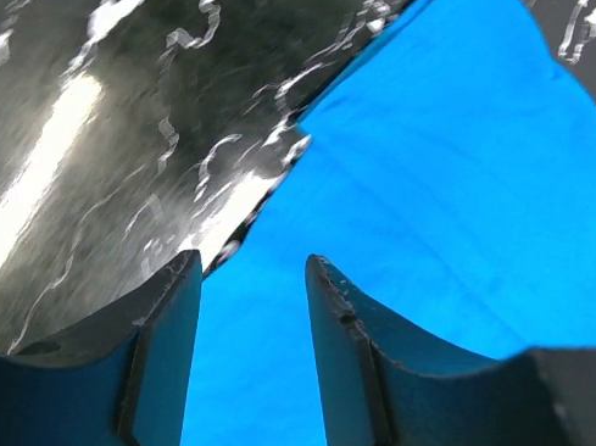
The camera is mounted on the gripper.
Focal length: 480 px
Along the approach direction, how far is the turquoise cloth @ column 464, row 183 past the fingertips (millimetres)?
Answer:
112
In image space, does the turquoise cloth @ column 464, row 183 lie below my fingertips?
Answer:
no
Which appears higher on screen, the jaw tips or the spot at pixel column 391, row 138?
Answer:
the spot at pixel column 391, row 138
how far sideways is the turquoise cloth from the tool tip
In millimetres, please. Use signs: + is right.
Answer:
124
